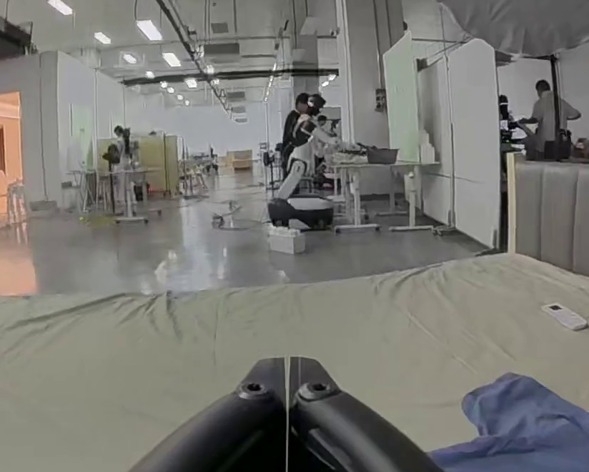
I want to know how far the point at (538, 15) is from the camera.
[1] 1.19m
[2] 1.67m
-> [1]
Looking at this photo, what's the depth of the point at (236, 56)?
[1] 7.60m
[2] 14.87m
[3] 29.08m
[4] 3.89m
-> [1]
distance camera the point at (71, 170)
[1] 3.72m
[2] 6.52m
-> [2]
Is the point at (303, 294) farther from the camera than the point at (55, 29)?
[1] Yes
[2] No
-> [2]
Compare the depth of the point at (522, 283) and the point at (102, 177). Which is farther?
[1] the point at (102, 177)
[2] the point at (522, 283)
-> [1]
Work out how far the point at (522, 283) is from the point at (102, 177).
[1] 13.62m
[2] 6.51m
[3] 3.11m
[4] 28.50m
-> [2]
